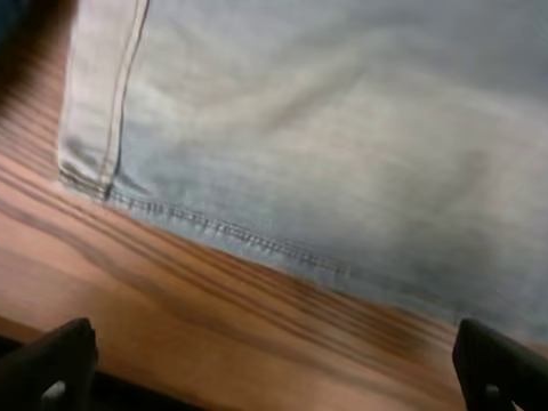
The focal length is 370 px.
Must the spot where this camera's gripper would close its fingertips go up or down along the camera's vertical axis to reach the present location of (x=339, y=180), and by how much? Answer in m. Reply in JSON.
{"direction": "up", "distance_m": 0.050}

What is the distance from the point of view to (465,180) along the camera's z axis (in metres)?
0.239

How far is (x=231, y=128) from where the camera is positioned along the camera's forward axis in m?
0.228

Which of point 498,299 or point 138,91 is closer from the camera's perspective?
point 138,91

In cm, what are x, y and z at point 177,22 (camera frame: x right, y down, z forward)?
(-5.4, -10.2, 20.6)

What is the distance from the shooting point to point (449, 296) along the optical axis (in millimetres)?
272

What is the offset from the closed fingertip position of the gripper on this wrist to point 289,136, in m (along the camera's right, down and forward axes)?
(0.009, -0.077, 0.134)

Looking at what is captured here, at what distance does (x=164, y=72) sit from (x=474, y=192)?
0.209 metres

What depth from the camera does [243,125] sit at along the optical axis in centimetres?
22.7

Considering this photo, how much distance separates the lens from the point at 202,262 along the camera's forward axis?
26.3 centimetres

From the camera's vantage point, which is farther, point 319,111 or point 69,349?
point 319,111

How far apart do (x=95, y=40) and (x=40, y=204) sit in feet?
0.375

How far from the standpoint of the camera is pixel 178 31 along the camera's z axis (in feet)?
0.681

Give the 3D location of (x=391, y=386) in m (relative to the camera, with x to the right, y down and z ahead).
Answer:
(0.098, 0.151, 0.306)

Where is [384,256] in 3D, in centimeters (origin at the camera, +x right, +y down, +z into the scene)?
(7.8, 3.6, 26.0)

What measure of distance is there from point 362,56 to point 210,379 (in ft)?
0.880

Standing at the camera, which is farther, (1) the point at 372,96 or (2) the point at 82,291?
(2) the point at 82,291

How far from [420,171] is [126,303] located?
0.229 m

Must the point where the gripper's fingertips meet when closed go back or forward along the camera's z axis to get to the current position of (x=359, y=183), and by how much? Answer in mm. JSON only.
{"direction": "forward", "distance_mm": 145}

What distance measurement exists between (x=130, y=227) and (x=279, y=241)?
0.333ft

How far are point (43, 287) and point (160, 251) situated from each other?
95 millimetres

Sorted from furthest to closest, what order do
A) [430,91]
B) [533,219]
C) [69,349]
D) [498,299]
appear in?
[498,299]
[533,219]
[430,91]
[69,349]

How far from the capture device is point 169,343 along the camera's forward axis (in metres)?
0.291

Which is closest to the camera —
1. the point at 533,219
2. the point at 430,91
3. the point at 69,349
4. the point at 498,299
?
the point at 69,349

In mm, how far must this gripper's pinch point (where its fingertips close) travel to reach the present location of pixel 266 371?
230

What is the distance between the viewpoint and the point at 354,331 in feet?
0.934

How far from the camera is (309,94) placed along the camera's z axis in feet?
0.720
